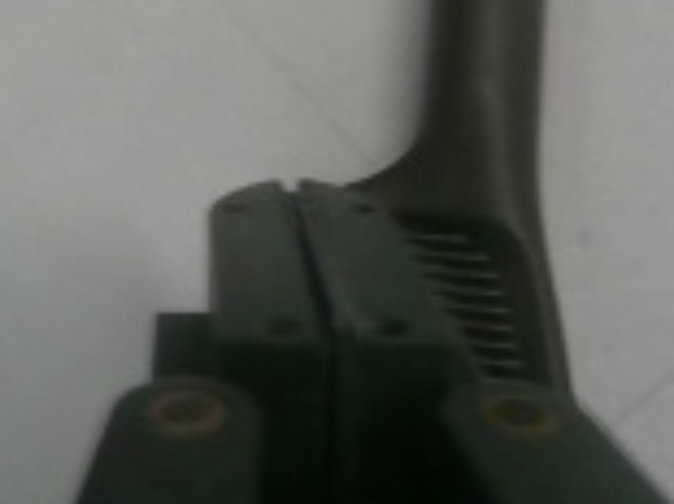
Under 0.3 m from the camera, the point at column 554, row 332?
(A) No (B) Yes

B

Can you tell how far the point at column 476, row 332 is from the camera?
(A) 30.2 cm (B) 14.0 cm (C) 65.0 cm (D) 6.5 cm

B

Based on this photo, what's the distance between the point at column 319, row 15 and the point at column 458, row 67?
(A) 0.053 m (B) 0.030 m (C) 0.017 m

B

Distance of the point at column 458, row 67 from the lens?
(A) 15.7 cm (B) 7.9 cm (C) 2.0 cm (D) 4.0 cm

A

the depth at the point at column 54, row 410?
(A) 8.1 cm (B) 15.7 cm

B

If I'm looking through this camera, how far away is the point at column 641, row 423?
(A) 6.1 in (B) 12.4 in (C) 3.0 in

A

